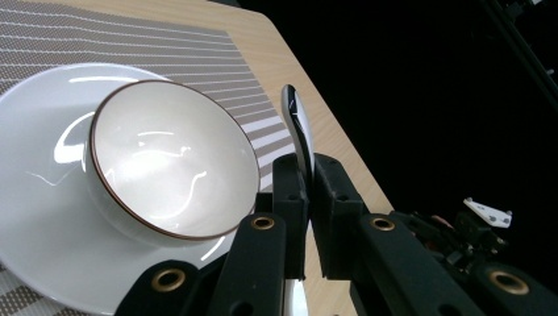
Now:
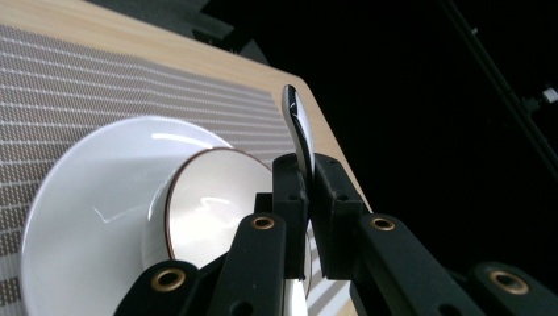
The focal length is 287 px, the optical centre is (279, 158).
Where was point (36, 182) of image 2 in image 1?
out of view
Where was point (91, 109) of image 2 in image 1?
[17, 63]
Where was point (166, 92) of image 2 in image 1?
[103, 40]
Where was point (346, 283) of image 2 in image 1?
hidden
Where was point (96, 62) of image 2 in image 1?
[12, 13]
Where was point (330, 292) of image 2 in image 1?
hidden
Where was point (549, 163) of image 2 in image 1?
[533, 71]
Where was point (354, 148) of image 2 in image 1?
[339, 84]
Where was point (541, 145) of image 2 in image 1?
[525, 53]
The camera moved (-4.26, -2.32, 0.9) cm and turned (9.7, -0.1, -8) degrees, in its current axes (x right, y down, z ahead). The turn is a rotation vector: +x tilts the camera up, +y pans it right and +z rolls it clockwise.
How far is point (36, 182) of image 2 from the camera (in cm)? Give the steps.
Match in image 1: out of view, so can't triangulate
Estimated depth ≈ 16.2 cm
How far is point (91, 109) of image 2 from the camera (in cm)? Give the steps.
Match in image 1: (17, 63)
Lens distortion: small
Corrected for the turn = (17, 63) rotated by (-9.7, 0.1, 8) degrees = (43, 81)
Parallax in x = 43 - 91 = -48 px
Pixels from centre = 43 - 279 = -236 px
Depth = (focal length · move right - pixels from centre · move ahead) / parallax = (287 · (-4.26) - (-236) · 0.9) / (-48) = (-1222.62 - (-212.4)) / (-48) = -1010.22 / (-48) = 21.0 cm
